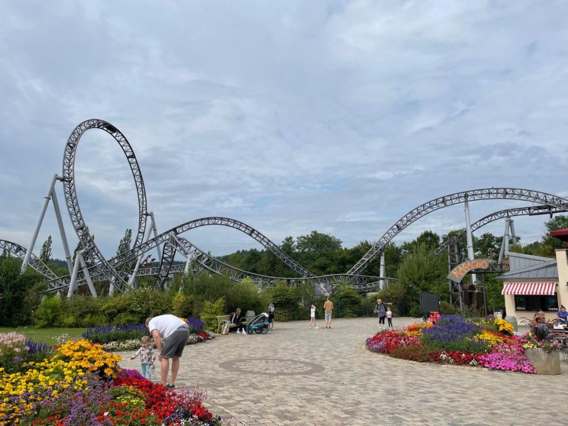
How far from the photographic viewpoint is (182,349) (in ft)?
28.4

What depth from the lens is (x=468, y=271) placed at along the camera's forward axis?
2841 cm

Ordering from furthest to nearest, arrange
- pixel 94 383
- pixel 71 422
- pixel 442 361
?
pixel 442 361, pixel 94 383, pixel 71 422

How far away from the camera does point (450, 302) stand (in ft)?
108

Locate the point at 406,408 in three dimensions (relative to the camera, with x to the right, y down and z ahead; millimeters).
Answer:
(2117, 3385, 7559)

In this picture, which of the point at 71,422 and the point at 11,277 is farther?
the point at 11,277

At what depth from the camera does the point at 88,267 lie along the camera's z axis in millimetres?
38688

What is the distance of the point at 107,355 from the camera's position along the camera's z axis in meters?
7.53

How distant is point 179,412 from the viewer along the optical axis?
18.4ft

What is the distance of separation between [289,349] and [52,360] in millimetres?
9761

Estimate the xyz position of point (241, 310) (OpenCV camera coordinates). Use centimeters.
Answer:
(-248, 571, 2548)

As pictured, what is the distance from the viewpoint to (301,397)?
8.16 meters

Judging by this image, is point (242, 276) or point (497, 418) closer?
point (497, 418)

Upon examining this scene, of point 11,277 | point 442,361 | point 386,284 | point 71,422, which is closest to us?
point 71,422

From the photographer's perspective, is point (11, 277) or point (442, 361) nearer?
point (442, 361)

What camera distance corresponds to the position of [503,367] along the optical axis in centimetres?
1160

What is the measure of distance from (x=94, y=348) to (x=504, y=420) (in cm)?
692

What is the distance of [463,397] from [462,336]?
214 inches

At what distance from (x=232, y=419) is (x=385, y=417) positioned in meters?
2.44

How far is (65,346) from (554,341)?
11729 mm

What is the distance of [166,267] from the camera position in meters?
40.9

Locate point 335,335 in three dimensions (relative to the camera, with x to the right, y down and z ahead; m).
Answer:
(2.50, 5.93, 21.06)

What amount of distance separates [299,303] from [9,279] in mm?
19600
